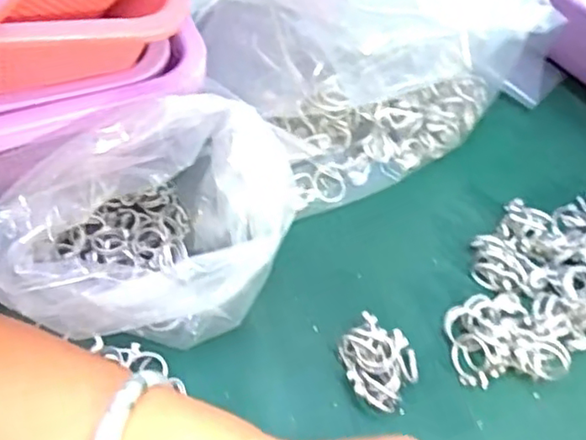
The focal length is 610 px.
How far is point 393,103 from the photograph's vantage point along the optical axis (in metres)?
0.44

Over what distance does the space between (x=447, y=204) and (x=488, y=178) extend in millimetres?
44

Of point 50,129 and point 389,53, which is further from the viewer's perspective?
point 389,53

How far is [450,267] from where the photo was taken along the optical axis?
0.41 metres

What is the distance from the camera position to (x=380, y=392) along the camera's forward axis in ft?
1.11

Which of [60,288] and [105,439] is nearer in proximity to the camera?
[105,439]

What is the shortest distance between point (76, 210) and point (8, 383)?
9.3 centimetres

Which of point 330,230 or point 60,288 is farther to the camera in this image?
point 330,230

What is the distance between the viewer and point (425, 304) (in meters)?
0.39

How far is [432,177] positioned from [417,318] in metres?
0.11

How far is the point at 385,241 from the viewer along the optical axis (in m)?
0.41

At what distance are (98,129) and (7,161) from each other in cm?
5.0

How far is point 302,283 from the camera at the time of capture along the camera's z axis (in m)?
0.38

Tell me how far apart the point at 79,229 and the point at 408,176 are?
22.4 cm

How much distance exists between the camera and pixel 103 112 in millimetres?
321

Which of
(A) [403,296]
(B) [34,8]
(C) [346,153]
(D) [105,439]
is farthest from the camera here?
(C) [346,153]

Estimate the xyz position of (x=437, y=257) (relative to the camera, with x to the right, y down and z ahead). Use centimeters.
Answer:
(9.4, 2.3, 41.2)

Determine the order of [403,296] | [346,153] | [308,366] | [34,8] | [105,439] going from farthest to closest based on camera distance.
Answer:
[346,153] → [403,296] → [308,366] → [34,8] → [105,439]

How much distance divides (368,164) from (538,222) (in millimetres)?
117

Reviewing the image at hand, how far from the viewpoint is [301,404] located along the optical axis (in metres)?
0.35

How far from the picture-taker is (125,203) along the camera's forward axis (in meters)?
0.39

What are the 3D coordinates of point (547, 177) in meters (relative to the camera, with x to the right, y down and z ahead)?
(0.189, -0.032, 0.468)

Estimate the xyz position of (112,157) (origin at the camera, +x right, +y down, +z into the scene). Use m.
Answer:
(-0.094, -0.032, 0.312)
